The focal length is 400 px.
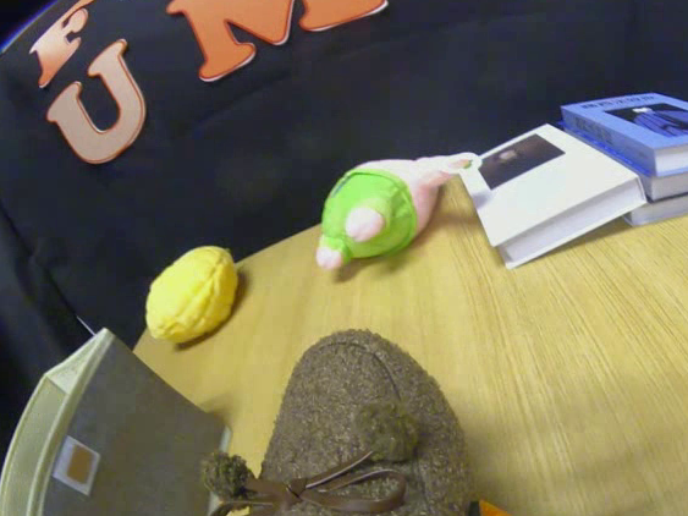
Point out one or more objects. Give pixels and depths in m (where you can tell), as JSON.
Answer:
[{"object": "storage box", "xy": [114, 489]}, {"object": "yellow lemon-looking toy", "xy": [191, 294], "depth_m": 0.554}, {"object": "plush toy", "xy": [379, 209], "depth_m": 0.425}]

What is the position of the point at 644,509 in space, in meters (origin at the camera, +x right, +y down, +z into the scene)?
(0.158, 0.154, 0.129)

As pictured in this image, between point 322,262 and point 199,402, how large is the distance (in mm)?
256

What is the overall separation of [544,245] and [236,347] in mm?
402

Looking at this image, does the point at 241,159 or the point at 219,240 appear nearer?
the point at 241,159

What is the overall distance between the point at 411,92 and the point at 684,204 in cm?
50.4

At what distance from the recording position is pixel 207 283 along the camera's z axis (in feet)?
1.870

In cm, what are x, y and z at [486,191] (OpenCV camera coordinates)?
(16.5, -9.7, 45.7)

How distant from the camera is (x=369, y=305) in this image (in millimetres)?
434

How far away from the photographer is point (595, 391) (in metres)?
0.216

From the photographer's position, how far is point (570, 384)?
0.233 meters

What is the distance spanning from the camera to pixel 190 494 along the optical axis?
10.97 inches

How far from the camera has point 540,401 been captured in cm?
23.4

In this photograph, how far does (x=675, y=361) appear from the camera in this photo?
0.650 ft

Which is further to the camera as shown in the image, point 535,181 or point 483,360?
point 535,181

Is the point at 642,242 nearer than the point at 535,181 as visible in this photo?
Yes

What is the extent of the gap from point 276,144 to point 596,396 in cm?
71.1

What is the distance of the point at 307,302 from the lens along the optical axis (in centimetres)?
50.7
